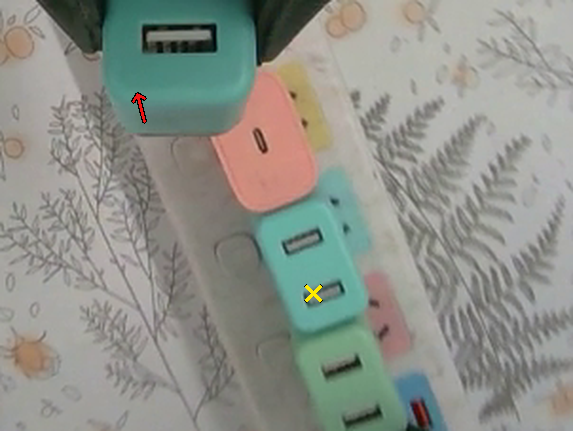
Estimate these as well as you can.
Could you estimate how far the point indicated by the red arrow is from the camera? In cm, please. 12.0 centimetres.
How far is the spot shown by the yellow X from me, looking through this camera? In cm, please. 24.1 centimetres.
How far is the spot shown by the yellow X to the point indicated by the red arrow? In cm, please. 13.2 centimetres.
